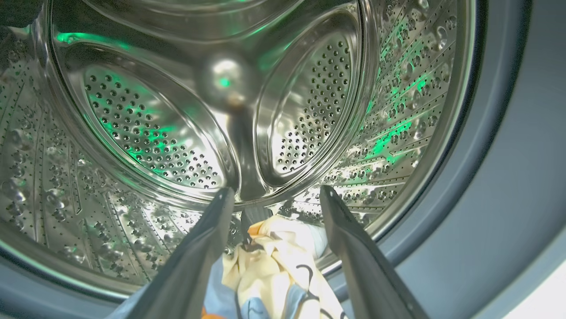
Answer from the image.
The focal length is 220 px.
Distance between the surface at (396, 118) and the surface at (346, 99) please
Measure in cm. around 11.5 centimetres
What's the 3D distance the surface at (385, 139) to the surface at (401, 130)? Measure in cm. around 3.0 centimetres
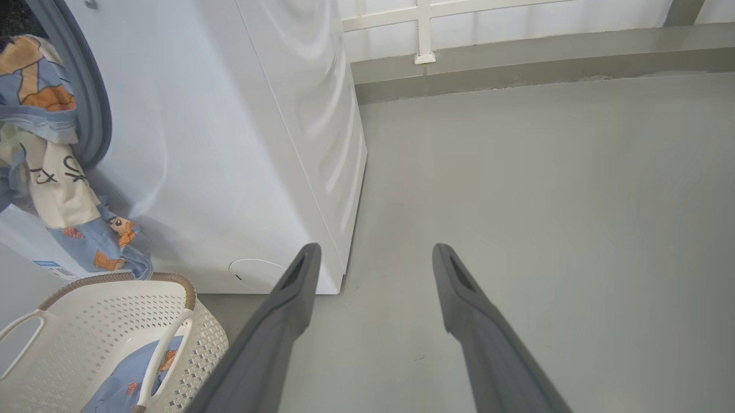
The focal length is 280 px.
Distance between the surface at (63, 378) and the surface at (456, 108) please
Measure in cm. around 101.8 centimetres
What's the 3D distance the surface at (469, 131) to the surface at (549, 34)? Measure in cm. around 58.2 centimetres
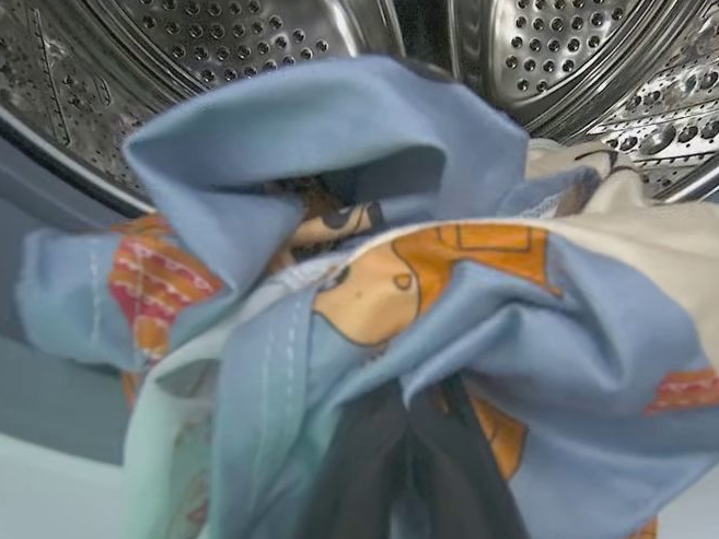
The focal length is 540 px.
Distance between the surface at (268, 19) and the surface at (445, 1) please
Measure in cm. around 13.5 centimetres
What's the 3D distance the surface at (347, 39) to the surface at (449, 16)? Measure in cm. around 8.2 centimetres
